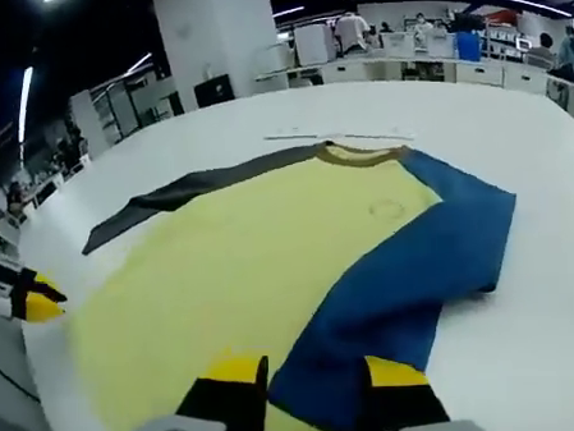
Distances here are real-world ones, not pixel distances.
the point at x=339, y=132 distance from the point at x=95, y=129: 673.9 centimeters.
the point at x=437, y=232 distance from the point at x=252, y=157: 34.8 centimeters.
the point at x=207, y=68 distance from the point at x=341, y=64: 147.8 centimeters.
